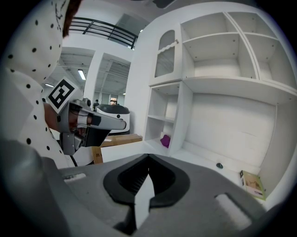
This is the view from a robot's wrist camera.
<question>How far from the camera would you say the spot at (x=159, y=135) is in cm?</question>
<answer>74.6 centimeters.</answer>
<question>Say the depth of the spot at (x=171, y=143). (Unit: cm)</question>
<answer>40.3 centimeters.</answer>
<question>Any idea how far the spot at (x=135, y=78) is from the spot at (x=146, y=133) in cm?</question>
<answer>123.3 centimeters.</answer>
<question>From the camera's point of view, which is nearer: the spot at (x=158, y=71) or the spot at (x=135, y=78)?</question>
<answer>The spot at (x=158, y=71).</answer>
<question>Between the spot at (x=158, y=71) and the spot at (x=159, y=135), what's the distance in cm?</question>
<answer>62.1 centimeters.</answer>
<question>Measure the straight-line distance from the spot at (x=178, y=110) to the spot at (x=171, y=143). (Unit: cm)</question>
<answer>20.0 centimeters.</answer>
